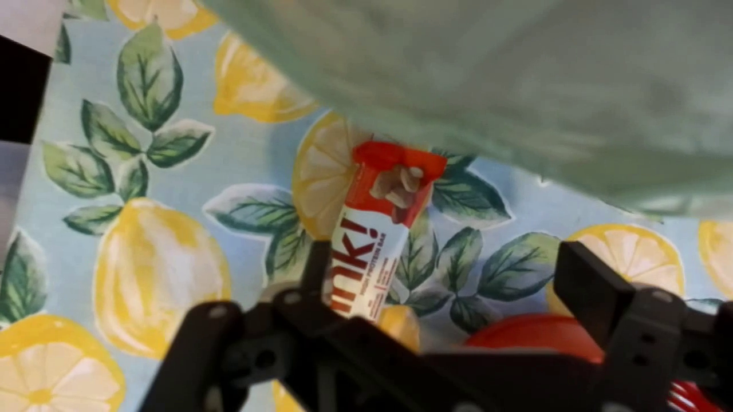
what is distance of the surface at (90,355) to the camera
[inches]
8.6 inches.

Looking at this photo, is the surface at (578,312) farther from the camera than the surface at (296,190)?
Nope.

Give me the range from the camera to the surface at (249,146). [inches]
8.6 inches.

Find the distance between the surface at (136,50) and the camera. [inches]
8.4 inches.

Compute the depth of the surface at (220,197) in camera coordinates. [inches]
8.6 inches.

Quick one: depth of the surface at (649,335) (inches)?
3.6 inches.

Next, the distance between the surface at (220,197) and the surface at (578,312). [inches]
6.8 inches.

